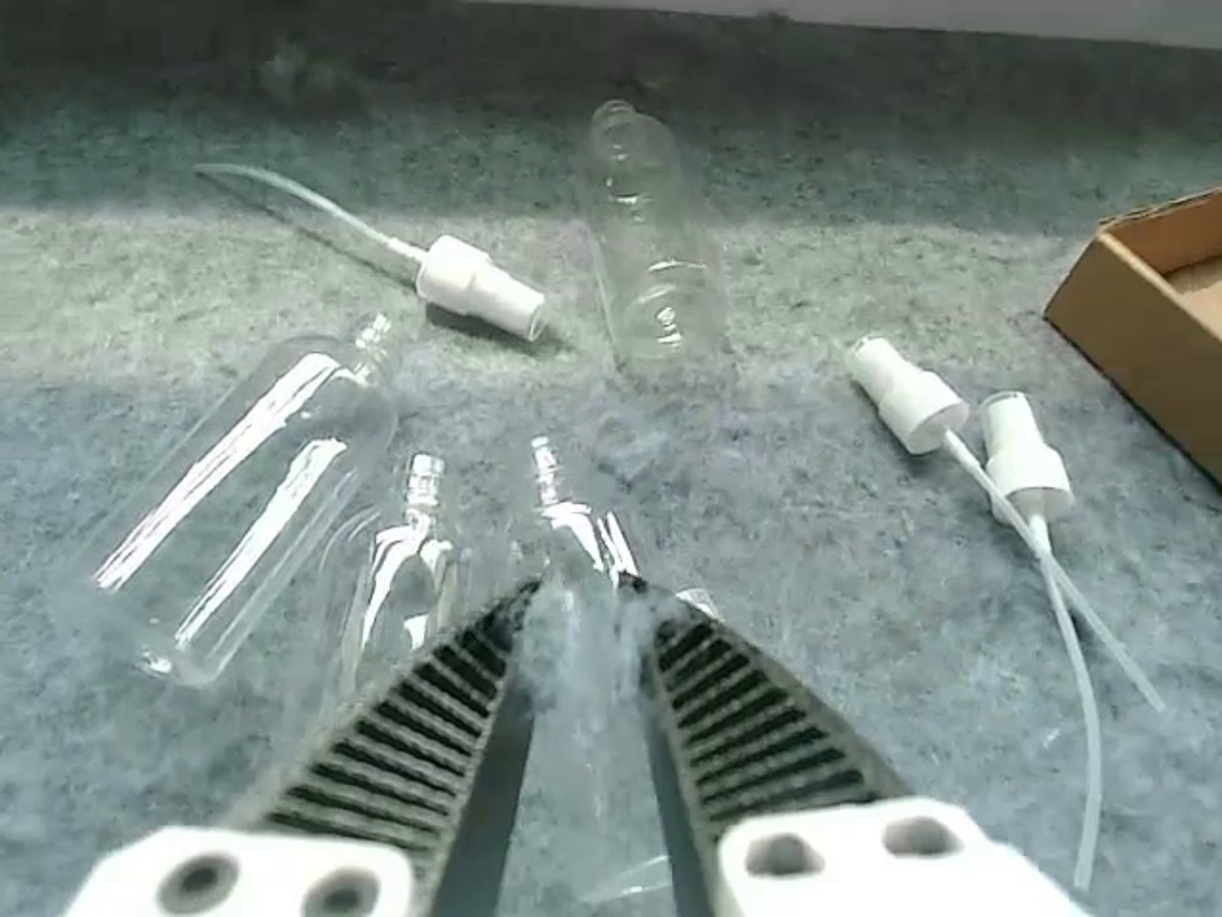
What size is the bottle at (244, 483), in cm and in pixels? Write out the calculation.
Actual size ≈ 12.6 cm
Edge pixels: (122, 645), (370, 318)
Size in pixels = √((370 − 122)² + (645 − 318)²) = 410 px
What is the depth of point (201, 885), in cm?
7.3
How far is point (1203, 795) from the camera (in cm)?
23.0
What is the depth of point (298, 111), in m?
0.353
